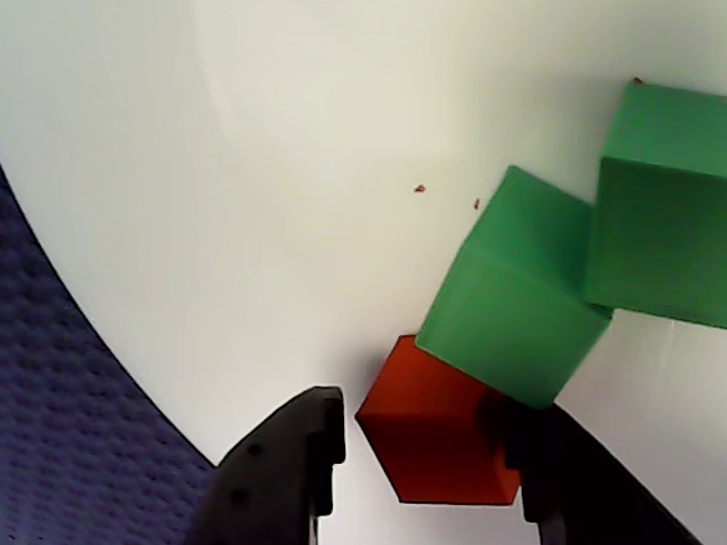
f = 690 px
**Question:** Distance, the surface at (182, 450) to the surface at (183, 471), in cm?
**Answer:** In the real scene, the surface at (182, 450) and the surface at (183, 471) are separated by 0.8 cm, point to point.

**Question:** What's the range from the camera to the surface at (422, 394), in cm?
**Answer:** Along the camera's viewing axis, the surface at (422, 394) is 11.4 cm out.

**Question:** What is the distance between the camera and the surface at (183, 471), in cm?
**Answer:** The distance from the camera to the surface at (183, 471) is 17.1 cm.

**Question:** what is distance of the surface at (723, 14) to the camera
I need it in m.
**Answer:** Relative to the camera, the surface at (723, 14) sits at a depth of 0.072 m.

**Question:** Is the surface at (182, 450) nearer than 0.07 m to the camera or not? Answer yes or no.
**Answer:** no

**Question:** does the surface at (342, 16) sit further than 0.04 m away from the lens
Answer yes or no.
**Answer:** yes

